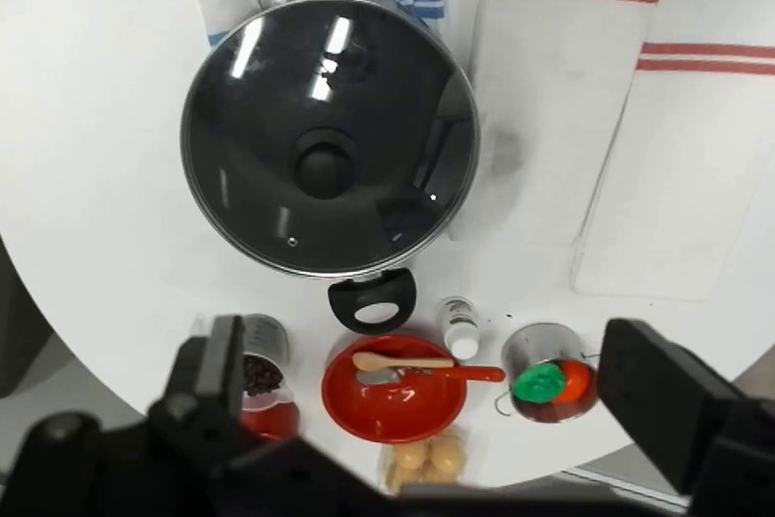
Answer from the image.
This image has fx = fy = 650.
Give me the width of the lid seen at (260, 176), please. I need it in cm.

24

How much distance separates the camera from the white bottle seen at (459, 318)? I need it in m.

0.72

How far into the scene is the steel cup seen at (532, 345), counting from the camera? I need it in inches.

29

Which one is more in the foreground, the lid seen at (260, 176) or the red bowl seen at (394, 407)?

lid

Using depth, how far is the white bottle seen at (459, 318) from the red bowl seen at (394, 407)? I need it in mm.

157

